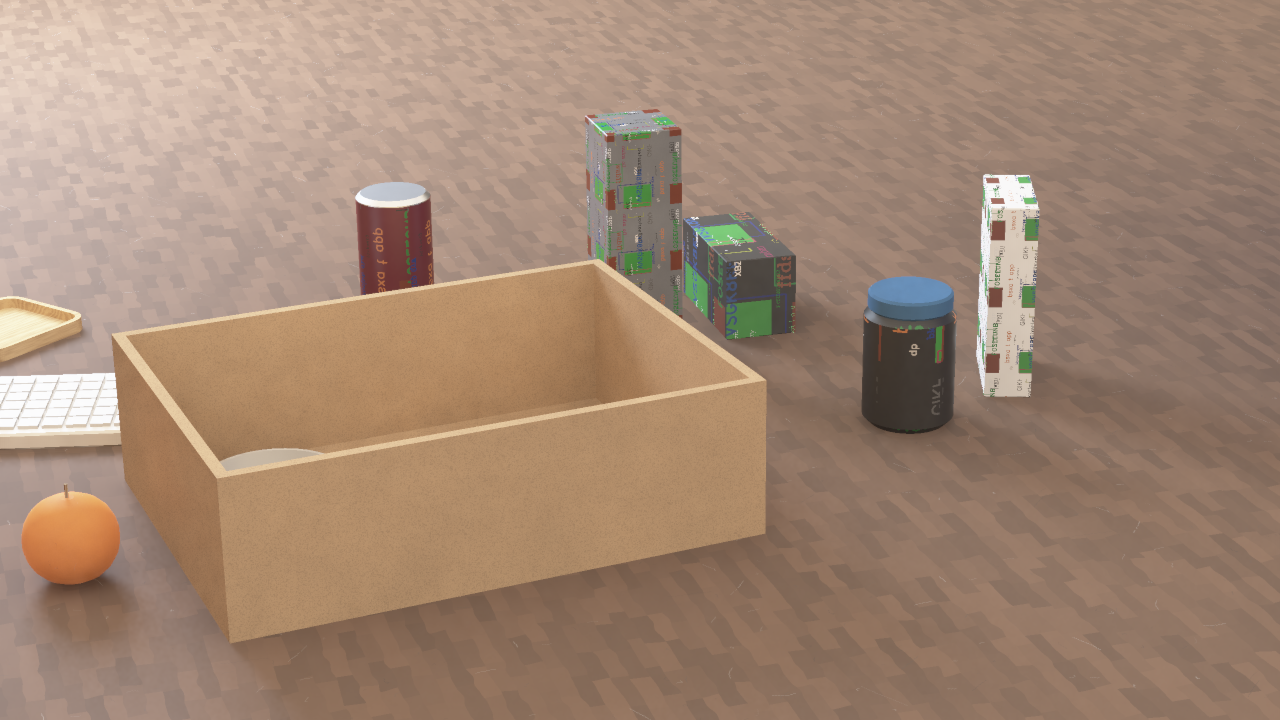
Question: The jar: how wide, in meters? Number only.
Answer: 0.07

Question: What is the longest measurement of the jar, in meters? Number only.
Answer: 0.12

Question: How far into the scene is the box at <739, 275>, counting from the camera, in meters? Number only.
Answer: 2.16

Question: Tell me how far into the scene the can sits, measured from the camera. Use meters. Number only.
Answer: 2.17

